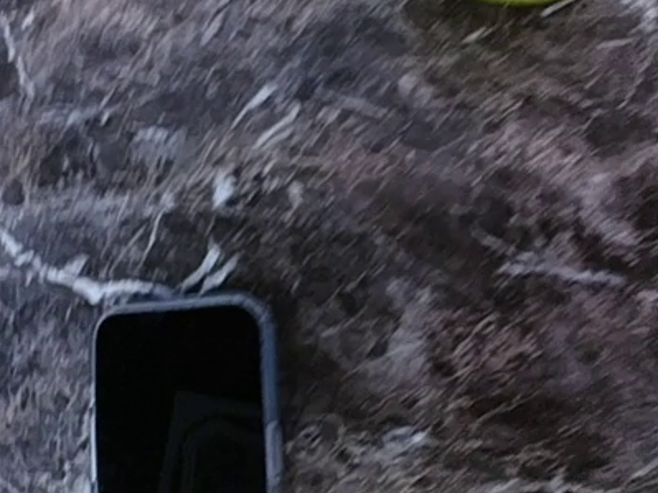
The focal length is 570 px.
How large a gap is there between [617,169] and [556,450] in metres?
0.107

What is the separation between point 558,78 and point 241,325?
16.0cm

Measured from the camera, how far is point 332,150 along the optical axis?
22.3 centimetres

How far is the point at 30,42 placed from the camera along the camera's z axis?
27.8cm

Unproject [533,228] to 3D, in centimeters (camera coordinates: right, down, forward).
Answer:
(7.5, -0.7, 19.9)

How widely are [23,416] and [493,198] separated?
0.216m

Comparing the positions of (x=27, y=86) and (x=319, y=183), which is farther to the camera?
(x=27, y=86)

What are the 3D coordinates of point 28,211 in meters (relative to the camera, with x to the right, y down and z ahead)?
(-0.143, -0.017, 0.243)

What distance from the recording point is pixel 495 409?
185 millimetres

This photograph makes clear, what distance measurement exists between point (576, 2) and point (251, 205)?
170 millimetres

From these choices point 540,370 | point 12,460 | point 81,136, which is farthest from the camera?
point 81,136

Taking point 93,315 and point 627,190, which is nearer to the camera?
point 627,190

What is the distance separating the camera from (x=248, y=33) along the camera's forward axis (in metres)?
0.247

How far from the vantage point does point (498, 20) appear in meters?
0.226

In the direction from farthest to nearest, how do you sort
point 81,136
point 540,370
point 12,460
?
point 81,136 → point 12,460 → point 540,370

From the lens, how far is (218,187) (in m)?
0.227

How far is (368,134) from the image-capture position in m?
0.221

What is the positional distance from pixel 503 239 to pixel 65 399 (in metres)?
0.187

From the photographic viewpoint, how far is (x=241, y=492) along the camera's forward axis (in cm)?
18.4

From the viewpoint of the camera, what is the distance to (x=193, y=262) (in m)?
0.220

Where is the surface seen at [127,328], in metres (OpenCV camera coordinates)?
(-0.077, 0.032, 0.205)

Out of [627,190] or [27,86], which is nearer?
[627,190]

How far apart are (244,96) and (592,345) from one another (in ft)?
0.564
